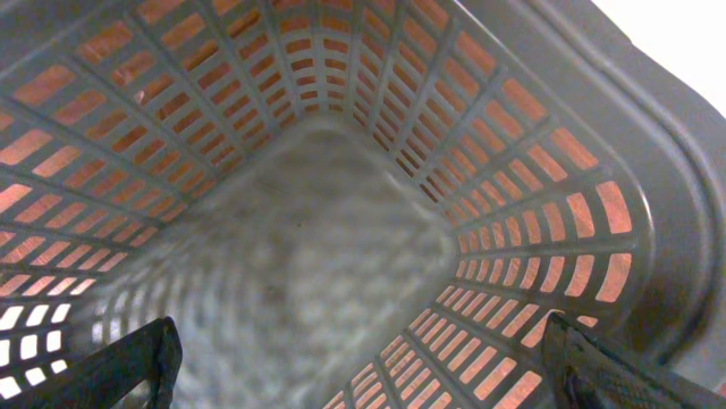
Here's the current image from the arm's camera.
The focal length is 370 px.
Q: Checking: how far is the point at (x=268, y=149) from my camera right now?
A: About 38.9 centimetres.
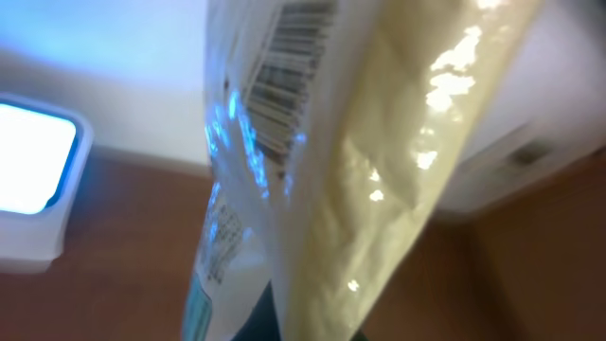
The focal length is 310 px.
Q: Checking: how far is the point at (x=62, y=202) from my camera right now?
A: About 26.0 centimetres.
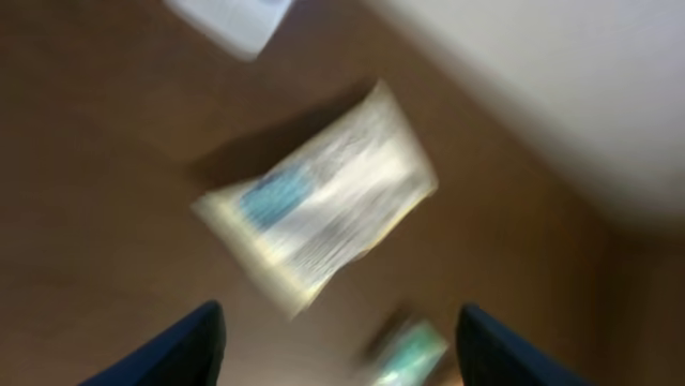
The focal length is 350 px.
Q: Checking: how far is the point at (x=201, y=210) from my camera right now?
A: About 30.4 centimetres.
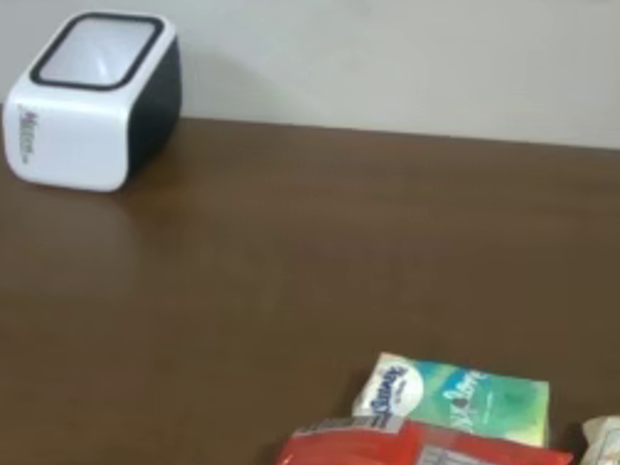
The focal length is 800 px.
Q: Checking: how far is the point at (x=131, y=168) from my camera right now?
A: About 54.0 centimetres.
